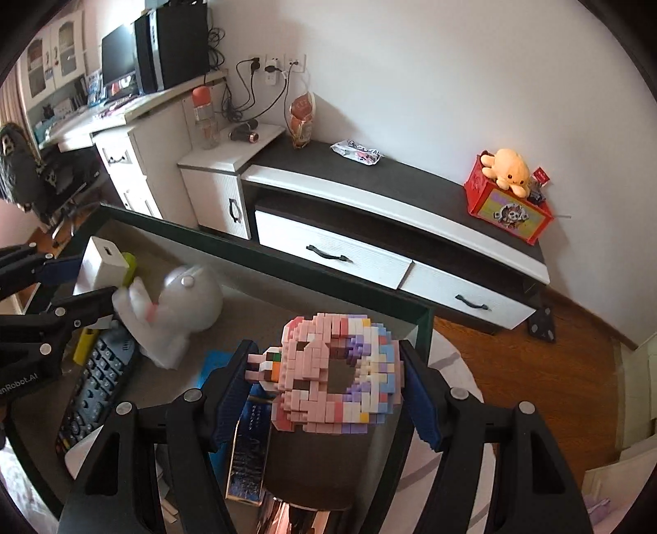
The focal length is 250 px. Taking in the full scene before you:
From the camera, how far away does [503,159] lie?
0.597 meters

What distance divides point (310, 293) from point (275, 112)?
3.437 feet

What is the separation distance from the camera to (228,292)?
0.175 metres

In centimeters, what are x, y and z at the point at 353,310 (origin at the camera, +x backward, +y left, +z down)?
(-14.6, -1.7, 1.7)

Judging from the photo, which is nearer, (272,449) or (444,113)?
(272,449)

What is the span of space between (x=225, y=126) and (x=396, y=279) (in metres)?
0.973

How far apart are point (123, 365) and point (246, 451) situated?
0.098 meters

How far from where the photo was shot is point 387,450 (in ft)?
0.318

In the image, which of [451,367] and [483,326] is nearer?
[451,367]

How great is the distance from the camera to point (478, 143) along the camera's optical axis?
0.716 metres

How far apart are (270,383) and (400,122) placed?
0.990 meters

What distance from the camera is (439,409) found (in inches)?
2.61

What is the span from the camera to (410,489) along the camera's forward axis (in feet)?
0.361

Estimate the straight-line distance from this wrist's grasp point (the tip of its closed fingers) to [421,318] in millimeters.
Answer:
54

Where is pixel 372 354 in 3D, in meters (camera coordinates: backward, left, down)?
(-0.093, -0.019, 0.028)

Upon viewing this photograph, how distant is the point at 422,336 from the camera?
120 millimetres

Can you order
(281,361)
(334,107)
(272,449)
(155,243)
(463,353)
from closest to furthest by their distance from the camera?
1. (281,361)
2. (272,449)
3. (155,243)
4. (334,107)
5. (463,353)

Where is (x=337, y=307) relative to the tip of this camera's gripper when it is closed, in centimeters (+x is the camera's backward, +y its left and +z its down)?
(-1.9, -0.7, -2.1)

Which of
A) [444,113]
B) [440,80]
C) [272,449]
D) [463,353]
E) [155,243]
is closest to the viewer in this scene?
[272,449]

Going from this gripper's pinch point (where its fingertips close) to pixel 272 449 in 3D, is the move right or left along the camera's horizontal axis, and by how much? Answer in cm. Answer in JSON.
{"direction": "left", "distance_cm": 3.1}

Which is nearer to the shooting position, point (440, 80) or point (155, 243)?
point (155, 243)

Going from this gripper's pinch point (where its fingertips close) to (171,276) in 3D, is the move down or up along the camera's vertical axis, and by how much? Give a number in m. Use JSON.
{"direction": "up", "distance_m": 0.039}

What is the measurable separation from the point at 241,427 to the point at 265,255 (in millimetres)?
96

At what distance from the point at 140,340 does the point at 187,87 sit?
1.000 m

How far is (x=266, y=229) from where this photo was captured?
0.934 metres

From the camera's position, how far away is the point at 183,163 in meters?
0.782

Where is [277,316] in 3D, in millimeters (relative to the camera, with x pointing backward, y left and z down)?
(-171, 31, 24)
